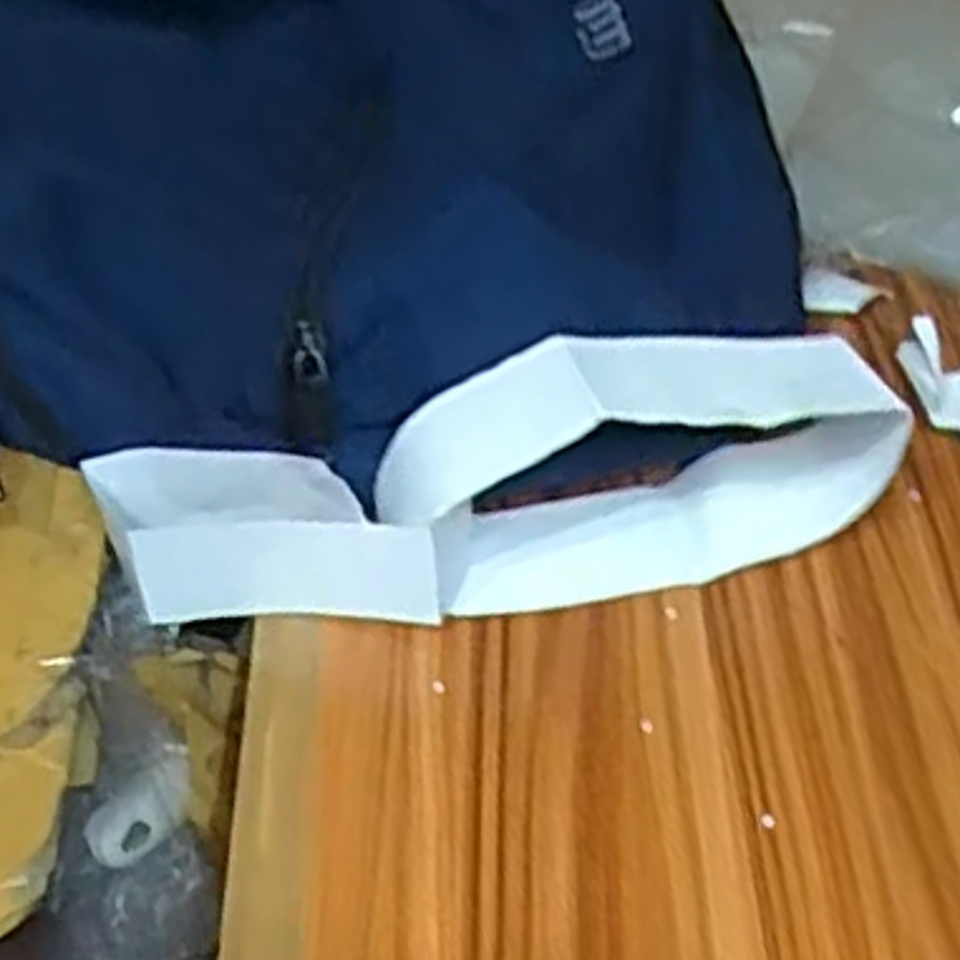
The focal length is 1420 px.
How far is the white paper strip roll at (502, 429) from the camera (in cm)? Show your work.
Endpoints: (116, 549), (913, 413)
Actual span ≈ 28.4 cm
Span in pixels = √((913 - 116)² + (549 - 413)²) = 809 px
Depth = focal length × actual span / span in pixels = 1420 × 28.4 / 809 = 49.8 cm
